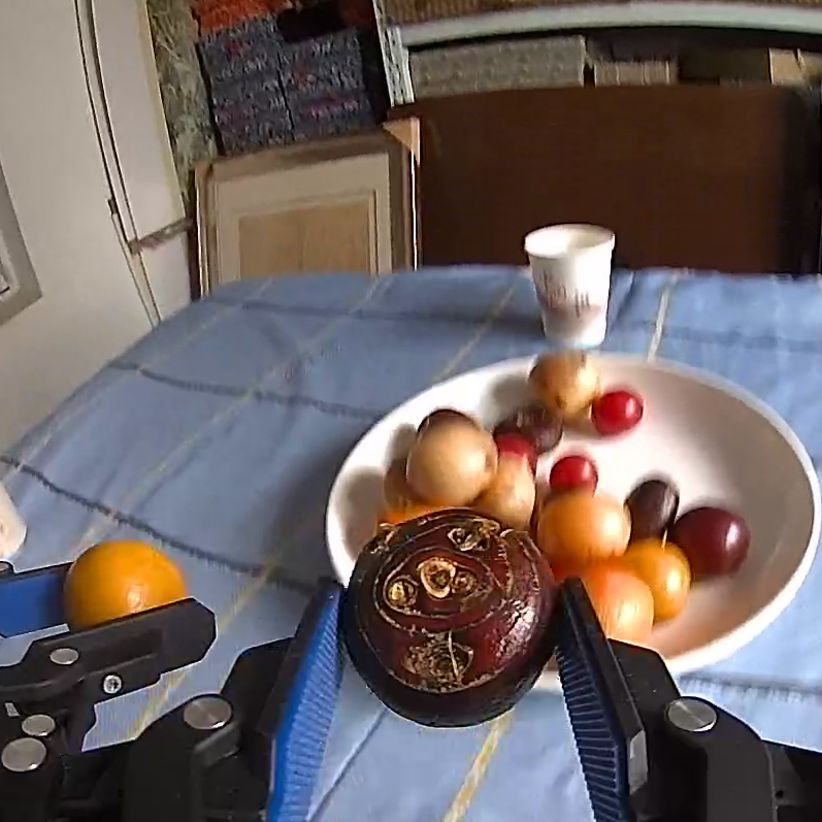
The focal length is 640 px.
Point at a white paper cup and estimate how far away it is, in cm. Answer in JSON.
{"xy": [571, 259], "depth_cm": 47.0}
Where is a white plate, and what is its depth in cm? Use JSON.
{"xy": [715, 440], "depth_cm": 36.1}
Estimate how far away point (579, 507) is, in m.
0.269
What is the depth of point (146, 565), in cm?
15.7
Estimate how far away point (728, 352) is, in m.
0.475
